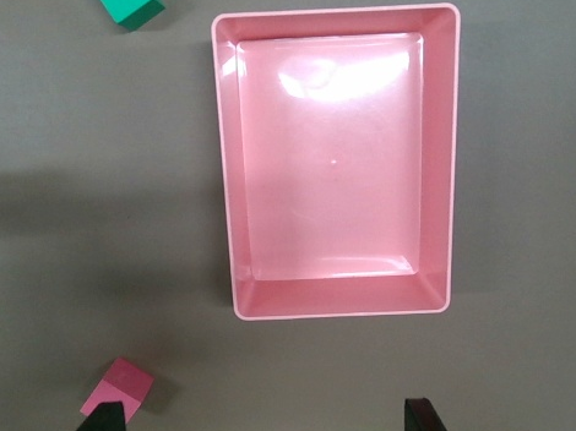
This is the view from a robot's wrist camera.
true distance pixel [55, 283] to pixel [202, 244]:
21 cm
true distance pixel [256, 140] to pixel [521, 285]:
39 cm
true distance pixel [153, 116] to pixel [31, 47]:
16 cm
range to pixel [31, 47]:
57 cm
